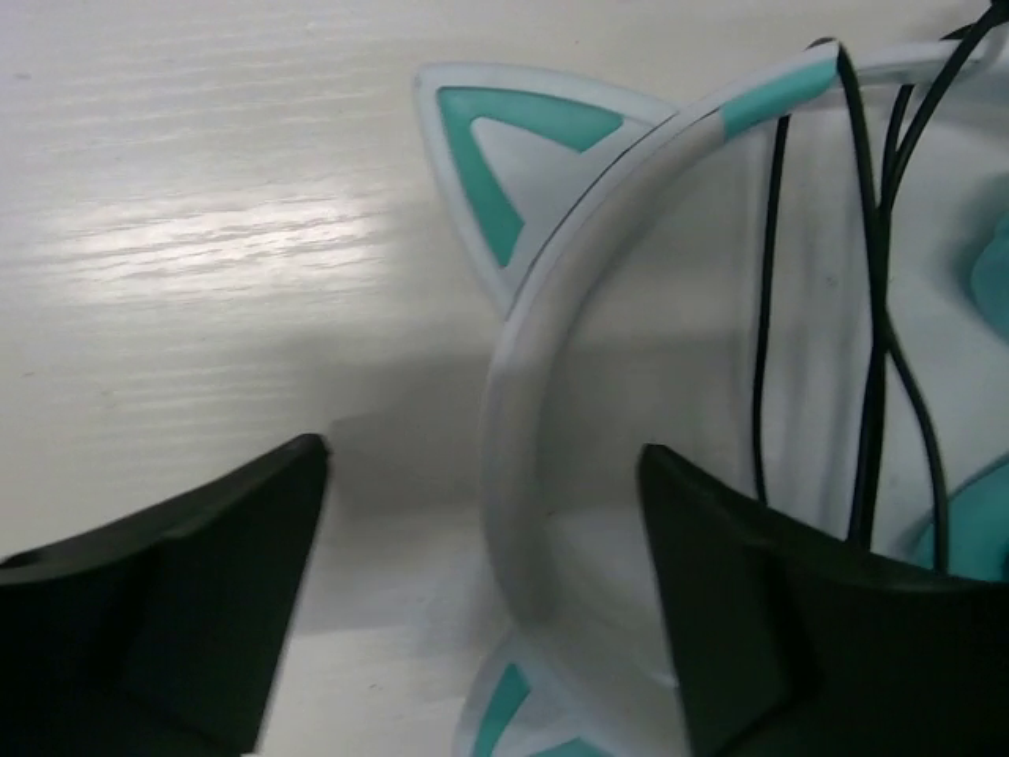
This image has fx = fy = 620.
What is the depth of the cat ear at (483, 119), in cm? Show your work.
Real size: about 4.6 cm
Edges: (424, 69), (576, 199)
Apparent size = sqrt((576 - 424)^2 + (199 - 69)^2) = 200 px
Distance = focal length * real size / apparent size = 620 * 4.6 / 200 = 14.3 cm
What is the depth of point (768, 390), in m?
0.166
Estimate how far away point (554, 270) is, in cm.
13.9
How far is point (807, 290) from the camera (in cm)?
16.2
